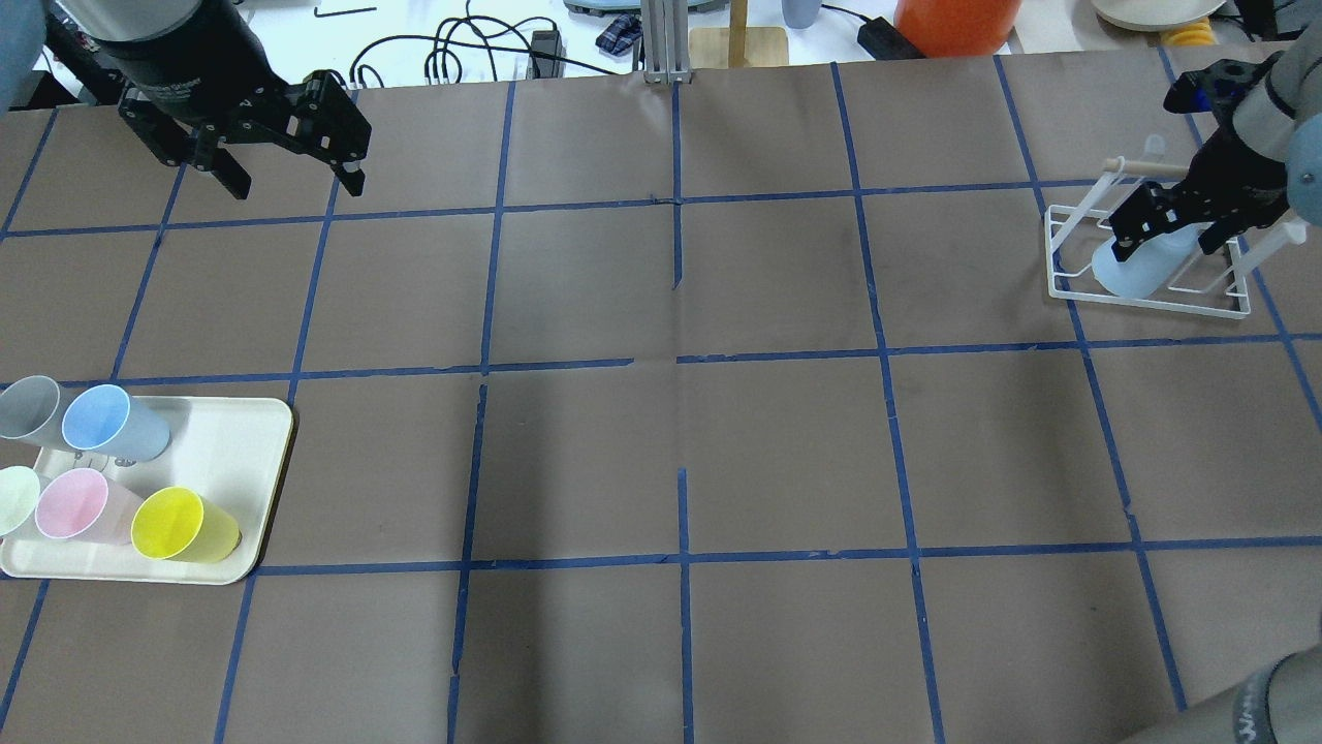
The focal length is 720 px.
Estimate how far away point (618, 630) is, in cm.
75.9
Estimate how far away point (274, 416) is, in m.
0.879
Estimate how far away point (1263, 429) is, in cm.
81.0
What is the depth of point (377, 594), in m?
0.789
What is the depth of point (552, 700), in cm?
73.9
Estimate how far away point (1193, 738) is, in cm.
33.7
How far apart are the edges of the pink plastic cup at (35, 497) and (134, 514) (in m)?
0.098
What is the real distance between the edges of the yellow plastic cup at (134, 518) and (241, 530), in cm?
10.0
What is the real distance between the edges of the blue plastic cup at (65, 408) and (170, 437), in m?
0.106
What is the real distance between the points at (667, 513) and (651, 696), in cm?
18.8
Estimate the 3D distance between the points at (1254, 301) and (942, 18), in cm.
57.0
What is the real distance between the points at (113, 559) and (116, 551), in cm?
0.9
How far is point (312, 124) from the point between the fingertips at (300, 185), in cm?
7.5
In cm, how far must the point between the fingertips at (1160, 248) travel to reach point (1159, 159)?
9.5
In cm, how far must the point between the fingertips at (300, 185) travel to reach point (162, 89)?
14.2
